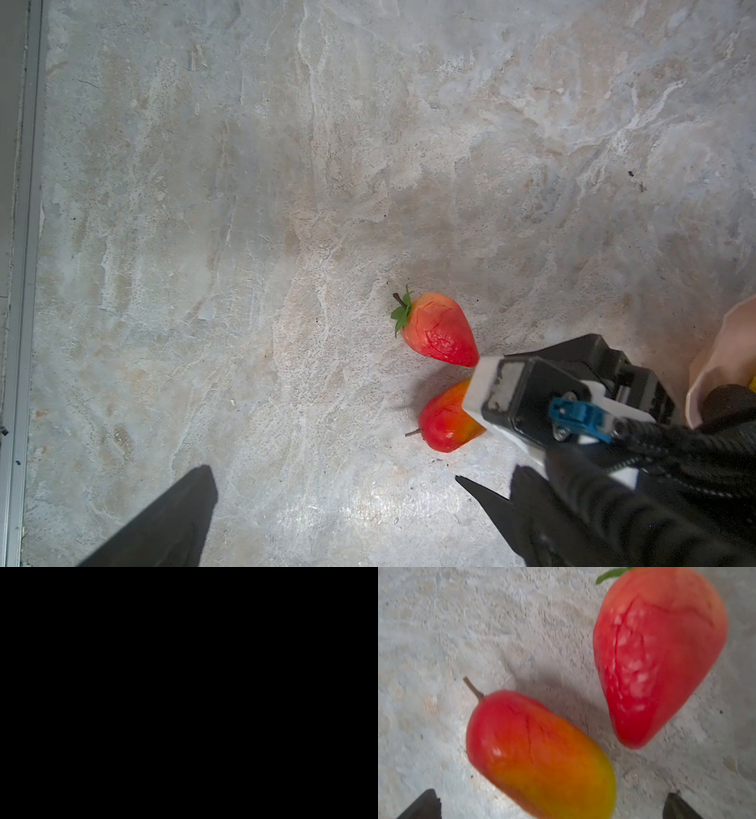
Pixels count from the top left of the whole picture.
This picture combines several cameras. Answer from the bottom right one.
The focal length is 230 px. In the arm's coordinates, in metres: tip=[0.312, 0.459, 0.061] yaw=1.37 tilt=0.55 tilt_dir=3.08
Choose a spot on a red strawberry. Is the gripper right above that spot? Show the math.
Red strawberry: at (657, 647)
Going straight down, the gripper lands at: (561, 790)
Error right in the picture: about 0.037 m
Error up in the picture: about 0.057 m
Picture right, in the arm's axes = (cos(yaw), sin(yaw)) = (cos(1.37), sin(1.37)) = (0.199, 0.980)
Picture up, in the arm's axes = (-sin(yaw), cos(yaw)) = (-0.980, 0.199)
Move = error right * picture right + error up * picture up = 0.037 * (0.199, 0.980) + 0.057 * (-0.980, 0.199) = (-0.048, 0.048) m
Target = tip + move = (0.312, 0.459) + (-0.048, 0.048) = (0.264, 0.507) m
Length of the move = sqrt((-0.048)^2 + 0.048^2) = 0.068 m
Lined up (within 0.02 m)? 0.068 >= 0.02, so no
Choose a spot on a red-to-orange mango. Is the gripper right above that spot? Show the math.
Red-to-orange mango: at (540, 763)
Going straight down, the gripper lands at: (561, 790)
Error right in the picture: about -0.009 m
Error up in the picture: about 0.011 m
Picture right, in the arm's axes = (cos(yaw), sin(yaw)) = (cos(1.37), sin(1.37)) = (0.199, 0.980)
Picture up, in the arm's axes = (-sin(yaw), cos(yaw)) = (-0.980, 0.199)
Move = error right * picture right + error up * picture up = -0.009 * (0.199, 0.980) + 0.011 * (-0.980, 0.199) = (-0.013, -0.007) m
Target = tip + move = (0.312, 0.459) + (-0.013, -0.007) = (0.299, 0.452) m
Length of the move = sqrt((-0.013)^2 + (-0.007)^2) = 0.015 m
Lined up (within 0.02 m)? 0.015 < 0.02, so yes
